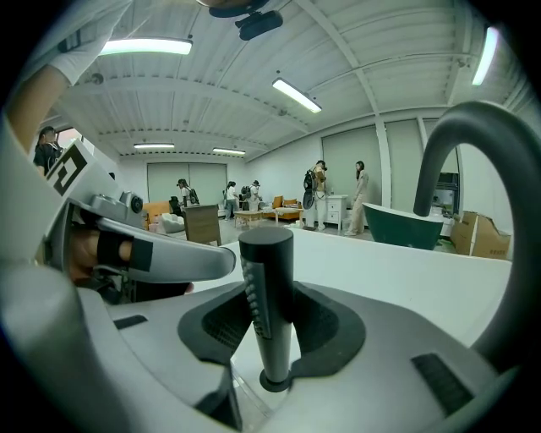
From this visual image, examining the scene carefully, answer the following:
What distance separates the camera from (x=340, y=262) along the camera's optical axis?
47.6 centimetres

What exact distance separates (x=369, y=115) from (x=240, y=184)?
17.653ft

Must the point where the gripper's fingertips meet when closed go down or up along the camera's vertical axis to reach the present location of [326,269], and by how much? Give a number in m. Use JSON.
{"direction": "down", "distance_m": 0.146}

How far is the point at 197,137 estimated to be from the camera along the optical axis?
10.382 ft

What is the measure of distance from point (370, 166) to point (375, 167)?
0.427ft

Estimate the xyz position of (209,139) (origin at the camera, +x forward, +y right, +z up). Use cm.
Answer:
(340.2, -197.1, 243.3)

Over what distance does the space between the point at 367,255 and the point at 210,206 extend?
1956 millimetres

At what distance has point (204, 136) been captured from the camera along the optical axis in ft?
10.75

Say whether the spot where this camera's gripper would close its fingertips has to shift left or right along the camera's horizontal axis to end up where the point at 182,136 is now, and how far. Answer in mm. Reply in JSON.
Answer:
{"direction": "left", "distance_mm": 2601}

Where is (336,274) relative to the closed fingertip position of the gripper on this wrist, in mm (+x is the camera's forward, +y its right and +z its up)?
(297, 234, -153)

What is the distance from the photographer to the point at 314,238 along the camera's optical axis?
0.75 meters

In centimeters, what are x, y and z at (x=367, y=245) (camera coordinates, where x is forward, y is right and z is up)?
(57.2, 50.1, -15.3)

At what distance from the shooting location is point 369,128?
2376 mm

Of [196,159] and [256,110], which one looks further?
[196,159]

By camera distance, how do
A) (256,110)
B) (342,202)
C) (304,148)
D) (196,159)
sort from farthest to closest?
(196,159)
(304,148)
(342,202)
(256,110)

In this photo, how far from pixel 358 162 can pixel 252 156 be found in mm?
4489

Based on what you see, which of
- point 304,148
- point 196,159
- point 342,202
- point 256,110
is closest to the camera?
point 256,110

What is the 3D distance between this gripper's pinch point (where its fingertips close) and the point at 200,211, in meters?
1.94

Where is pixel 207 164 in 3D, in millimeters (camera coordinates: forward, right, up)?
(5086, -2871, 2320)

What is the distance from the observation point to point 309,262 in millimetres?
500

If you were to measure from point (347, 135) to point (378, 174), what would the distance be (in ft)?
4.46

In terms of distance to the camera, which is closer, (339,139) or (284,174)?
(339,139)

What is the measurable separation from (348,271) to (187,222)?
1.93m

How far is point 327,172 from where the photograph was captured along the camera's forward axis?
11.564 feet

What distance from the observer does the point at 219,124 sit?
2.96m

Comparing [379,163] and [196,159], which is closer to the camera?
[379,163]

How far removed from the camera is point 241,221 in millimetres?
4374
